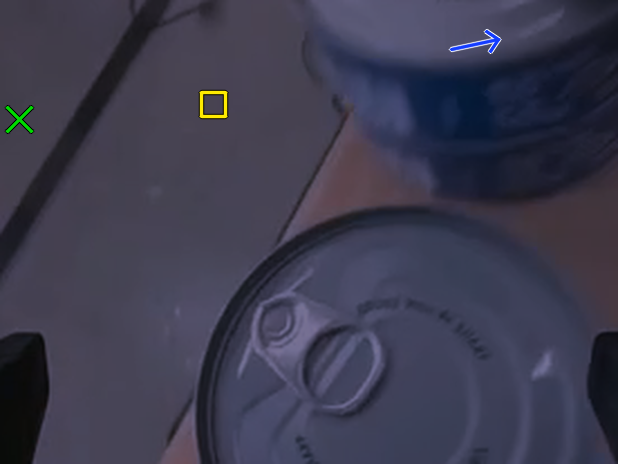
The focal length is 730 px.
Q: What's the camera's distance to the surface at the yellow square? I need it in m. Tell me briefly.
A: Roughly 1.55 m.
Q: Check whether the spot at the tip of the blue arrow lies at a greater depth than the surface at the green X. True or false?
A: False.
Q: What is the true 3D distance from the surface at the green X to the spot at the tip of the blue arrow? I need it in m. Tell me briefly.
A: About 1.75 m.
